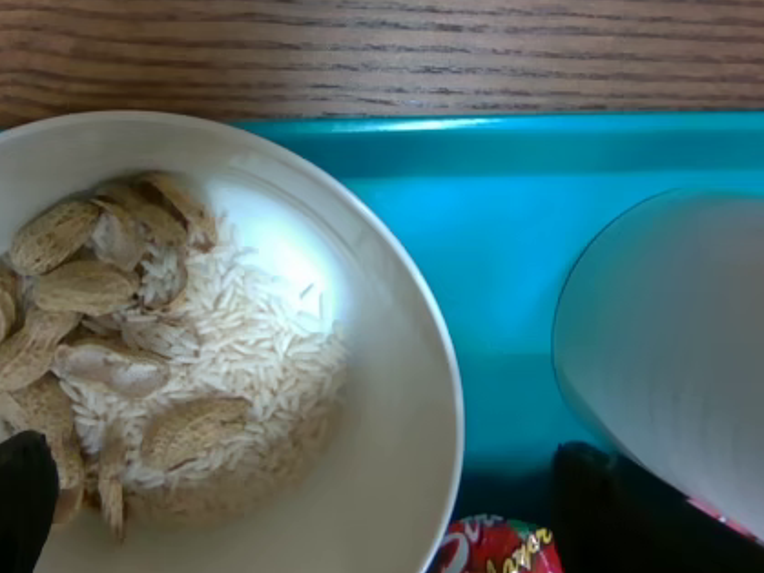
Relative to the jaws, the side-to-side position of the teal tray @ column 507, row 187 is five centimetres right.
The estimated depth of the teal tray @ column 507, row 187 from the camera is fifteen centimetres.
